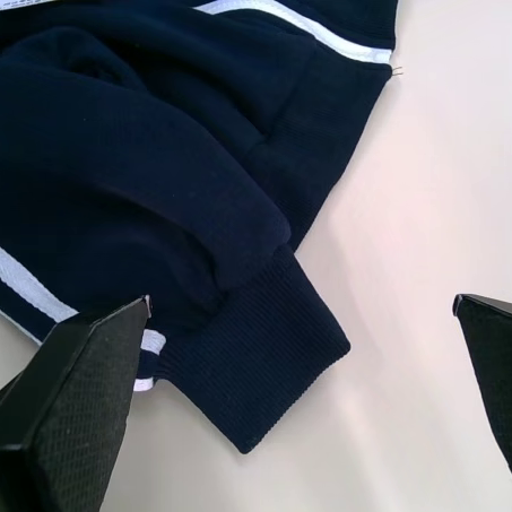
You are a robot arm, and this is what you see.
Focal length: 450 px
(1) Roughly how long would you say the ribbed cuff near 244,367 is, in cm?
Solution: Approx. 5.4 cm.
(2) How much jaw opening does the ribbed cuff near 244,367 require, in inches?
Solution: Approx. 1.5 in.
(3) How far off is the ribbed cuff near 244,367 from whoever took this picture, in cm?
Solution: Approx. 14.8 cm.
